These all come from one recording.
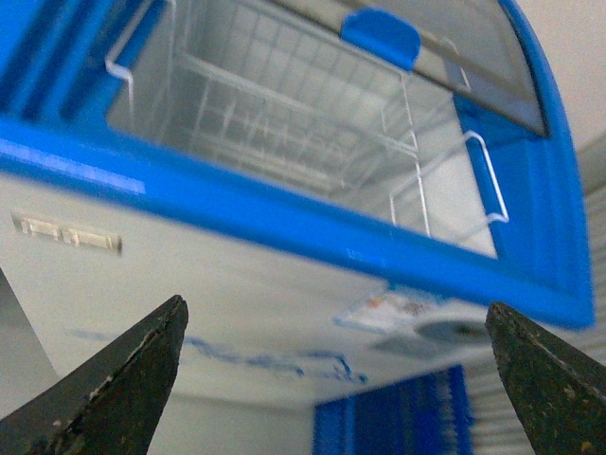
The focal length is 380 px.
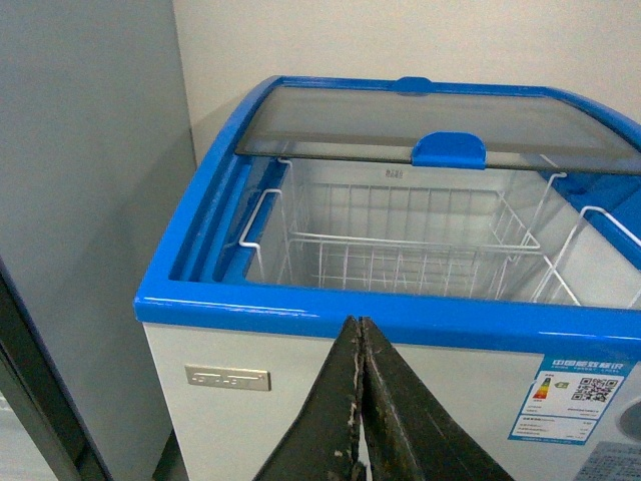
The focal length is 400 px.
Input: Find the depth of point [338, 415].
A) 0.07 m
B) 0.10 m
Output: A
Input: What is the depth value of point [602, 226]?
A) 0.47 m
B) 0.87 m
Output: A
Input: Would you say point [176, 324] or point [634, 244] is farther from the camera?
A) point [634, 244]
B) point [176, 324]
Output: A
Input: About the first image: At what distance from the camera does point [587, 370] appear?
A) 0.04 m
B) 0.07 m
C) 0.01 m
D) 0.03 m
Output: B
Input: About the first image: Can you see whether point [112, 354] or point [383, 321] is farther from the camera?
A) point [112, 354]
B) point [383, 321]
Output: B
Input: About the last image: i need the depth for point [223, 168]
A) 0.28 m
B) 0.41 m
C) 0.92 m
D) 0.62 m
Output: B
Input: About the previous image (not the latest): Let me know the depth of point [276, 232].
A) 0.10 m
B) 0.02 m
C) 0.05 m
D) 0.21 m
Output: D
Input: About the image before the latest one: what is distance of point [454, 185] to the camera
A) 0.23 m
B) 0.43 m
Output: B
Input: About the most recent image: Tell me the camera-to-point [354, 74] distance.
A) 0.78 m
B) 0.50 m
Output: A
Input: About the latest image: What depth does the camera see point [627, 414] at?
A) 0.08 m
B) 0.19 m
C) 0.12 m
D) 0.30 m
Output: D
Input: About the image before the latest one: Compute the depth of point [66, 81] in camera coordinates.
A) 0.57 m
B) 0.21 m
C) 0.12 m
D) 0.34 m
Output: B
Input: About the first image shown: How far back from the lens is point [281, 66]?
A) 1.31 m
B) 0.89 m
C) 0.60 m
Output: C
